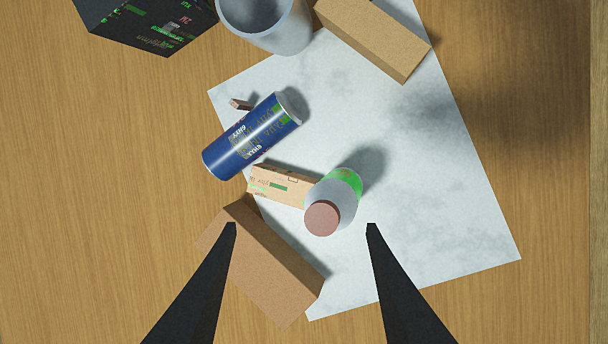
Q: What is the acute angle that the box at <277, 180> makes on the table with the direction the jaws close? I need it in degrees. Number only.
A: 14
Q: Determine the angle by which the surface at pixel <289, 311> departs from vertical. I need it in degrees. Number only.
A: 90
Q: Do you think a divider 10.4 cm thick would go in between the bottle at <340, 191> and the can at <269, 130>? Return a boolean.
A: False
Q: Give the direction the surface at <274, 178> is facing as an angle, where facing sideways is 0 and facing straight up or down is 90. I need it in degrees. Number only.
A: 90
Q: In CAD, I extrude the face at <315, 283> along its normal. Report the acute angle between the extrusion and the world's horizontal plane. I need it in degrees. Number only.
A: 0
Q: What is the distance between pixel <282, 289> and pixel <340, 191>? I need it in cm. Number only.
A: 17.8
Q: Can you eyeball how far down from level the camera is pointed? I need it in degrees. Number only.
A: 75
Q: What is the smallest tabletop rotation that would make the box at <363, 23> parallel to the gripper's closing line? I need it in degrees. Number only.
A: 37
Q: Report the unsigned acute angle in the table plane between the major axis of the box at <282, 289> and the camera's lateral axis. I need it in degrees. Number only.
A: 41
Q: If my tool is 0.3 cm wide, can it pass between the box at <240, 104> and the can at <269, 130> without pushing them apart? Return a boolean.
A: True
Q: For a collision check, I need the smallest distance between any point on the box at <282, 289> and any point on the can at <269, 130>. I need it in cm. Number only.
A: 3.0
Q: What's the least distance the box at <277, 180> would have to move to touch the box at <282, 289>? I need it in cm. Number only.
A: 2.9
